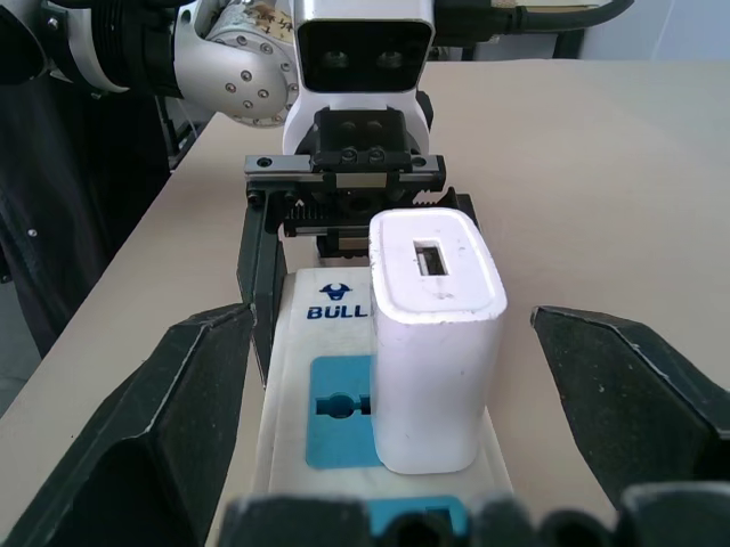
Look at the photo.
Which is closer to where the photo was taken from, the white charger @ (437, 339) or pixel (19, 27)?
white charger @ (437, 339)
i need the depth for pixel (710, 403)
Give it in m. Roughly is fine. Number only.
0.06
Which is more close to camera, pixel (253, 262) or pixel (478, 246)?
pixel (478, 246)
Tell me how far into the scene pixel (188, 375) sits, measured from the camera. Give it in m. Roughly is fine. Number only.
0.07
What's the z-distance of pixel (471, 210) from the camera? Give it in m. Roughly is fine. Number only.
0.17
How far does pixel (57, 366) lie from the point of view of this shot? Give it in m. Roughly is fine. Number only.
0.17
How far is the white charger @ (437, 339) to pixel (188, 375)? Give it in m. Roughly is fine. Number only.
0.04
